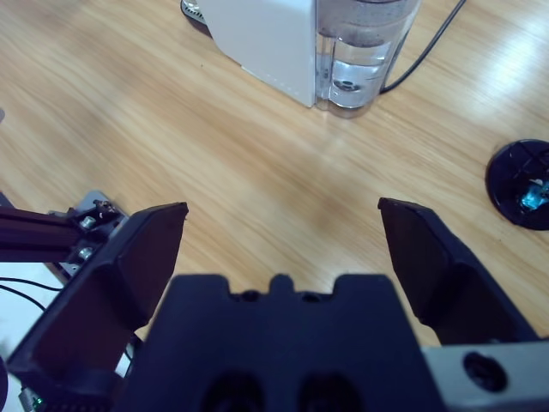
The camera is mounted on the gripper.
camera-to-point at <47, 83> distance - 16.6in
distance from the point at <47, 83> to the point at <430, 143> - 24.1in
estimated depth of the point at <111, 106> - 15.5in
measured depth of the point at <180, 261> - 13.4in
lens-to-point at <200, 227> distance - 13.6in
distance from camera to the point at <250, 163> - 13.8in
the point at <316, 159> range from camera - 13.4in
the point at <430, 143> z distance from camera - 12.8in
